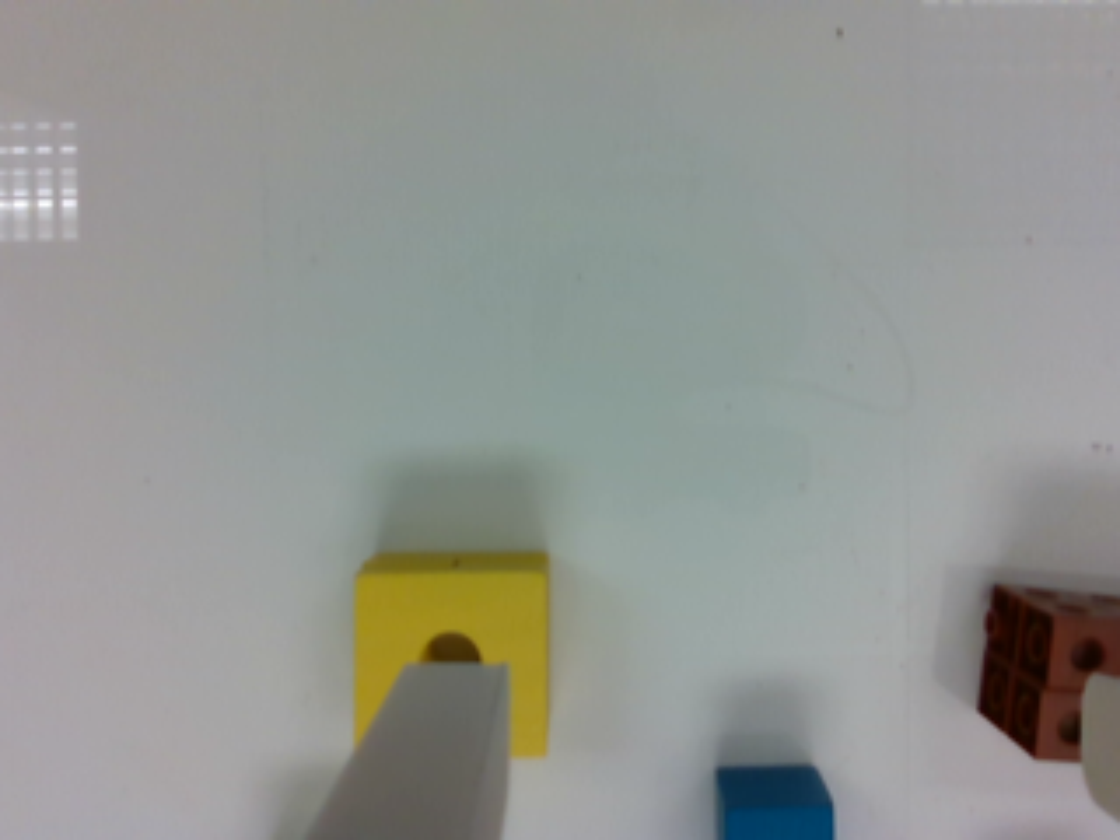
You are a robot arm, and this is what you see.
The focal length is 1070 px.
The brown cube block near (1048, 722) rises 0.037 m from the table.
